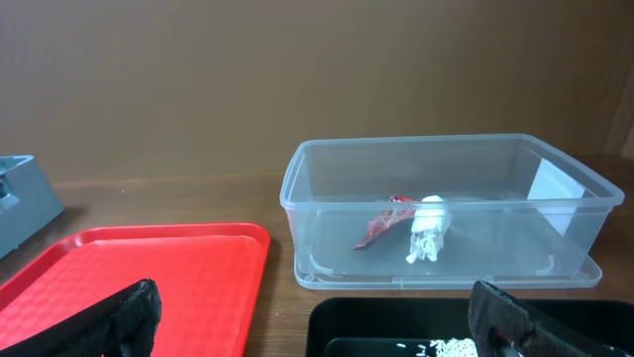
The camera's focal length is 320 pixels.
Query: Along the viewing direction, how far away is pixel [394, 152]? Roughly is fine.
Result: ~46 cm.
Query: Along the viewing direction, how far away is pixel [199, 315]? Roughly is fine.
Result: ~32 cm.
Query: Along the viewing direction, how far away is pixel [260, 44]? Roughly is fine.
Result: ~54 cm.
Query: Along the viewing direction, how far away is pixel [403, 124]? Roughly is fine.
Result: ~59 cm.
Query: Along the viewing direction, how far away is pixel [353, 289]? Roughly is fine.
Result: ~34 cm.
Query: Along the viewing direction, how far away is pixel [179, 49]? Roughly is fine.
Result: ~55 cm.
